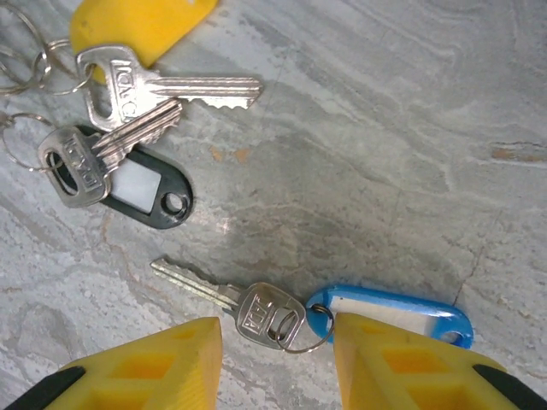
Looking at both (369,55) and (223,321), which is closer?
(369,55)

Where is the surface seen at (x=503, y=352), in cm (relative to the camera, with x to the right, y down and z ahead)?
(6.7, 4.3, 9.7)

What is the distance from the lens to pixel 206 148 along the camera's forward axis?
0.097 meters

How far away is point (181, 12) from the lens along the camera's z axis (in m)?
0.084

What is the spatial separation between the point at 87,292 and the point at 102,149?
5.7 cm

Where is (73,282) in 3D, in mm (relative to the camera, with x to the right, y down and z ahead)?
(-75, 29, 123)

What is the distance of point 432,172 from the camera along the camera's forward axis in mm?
87

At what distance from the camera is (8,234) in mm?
123

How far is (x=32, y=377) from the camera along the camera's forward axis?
0.474 ft

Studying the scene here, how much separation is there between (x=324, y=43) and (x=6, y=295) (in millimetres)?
151

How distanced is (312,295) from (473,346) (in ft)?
0.163

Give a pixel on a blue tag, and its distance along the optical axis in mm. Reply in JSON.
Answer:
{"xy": [402, 312], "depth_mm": 99}

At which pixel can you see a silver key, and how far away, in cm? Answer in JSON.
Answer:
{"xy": [257, 315], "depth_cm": 11.0}

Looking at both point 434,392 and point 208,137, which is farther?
point 208,137

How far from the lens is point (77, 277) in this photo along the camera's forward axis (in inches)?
4.80

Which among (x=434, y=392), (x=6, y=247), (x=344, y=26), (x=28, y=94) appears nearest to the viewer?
(x=434, y=392)

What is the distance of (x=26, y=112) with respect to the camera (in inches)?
4.16

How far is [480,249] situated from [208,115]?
83 millimetres

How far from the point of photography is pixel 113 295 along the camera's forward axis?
0.397 ft
